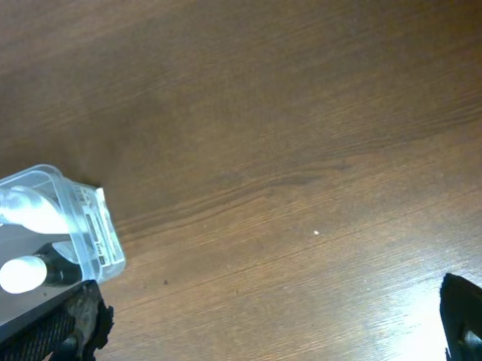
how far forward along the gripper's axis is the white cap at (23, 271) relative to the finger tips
15.5 cm
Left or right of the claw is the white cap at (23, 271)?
Left
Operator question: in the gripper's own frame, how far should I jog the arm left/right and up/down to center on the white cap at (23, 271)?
21.1 cm to the left / 12.4 cm down
